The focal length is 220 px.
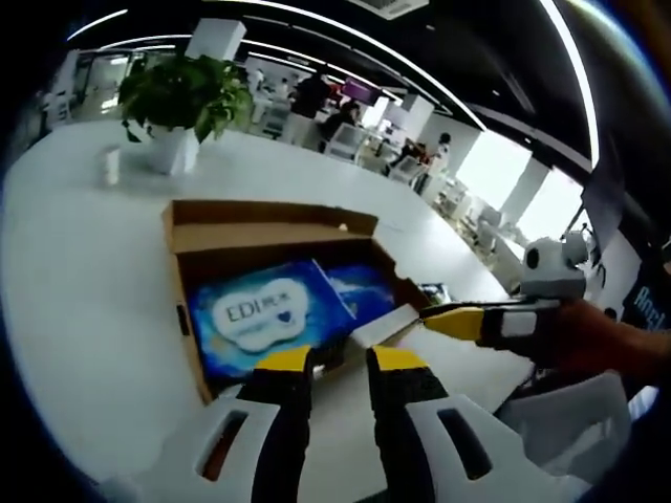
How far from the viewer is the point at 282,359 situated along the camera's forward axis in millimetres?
93

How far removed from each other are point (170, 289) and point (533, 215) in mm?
5647

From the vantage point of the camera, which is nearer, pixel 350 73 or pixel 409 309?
pixel 409 309

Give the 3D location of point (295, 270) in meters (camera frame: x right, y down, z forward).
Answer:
(-0.059, 0.025, 0.270)

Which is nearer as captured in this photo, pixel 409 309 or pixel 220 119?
pixel 409 309

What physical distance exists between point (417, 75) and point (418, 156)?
337.9cm

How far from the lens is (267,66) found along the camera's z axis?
4.14 metres

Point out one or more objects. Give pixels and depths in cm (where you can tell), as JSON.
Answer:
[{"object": "potted plant", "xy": [179, 101]}, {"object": "open brown shoe box", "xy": [180, 275]}, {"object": "blue soft pack marked EDI", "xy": [263, 314], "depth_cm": 21.9}]

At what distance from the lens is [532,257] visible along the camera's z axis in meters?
0.17

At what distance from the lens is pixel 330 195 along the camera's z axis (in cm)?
66.5

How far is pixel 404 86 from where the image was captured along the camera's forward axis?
499.4 cm

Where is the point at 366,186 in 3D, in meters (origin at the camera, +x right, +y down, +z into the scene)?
(0.098, -0.275, 0.914)

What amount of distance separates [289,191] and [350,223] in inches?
10.22

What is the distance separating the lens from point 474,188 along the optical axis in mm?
4755

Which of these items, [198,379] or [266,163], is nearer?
[198,379]

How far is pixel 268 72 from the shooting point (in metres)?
4.27

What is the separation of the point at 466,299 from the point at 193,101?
80.9 cm

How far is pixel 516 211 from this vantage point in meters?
3.93
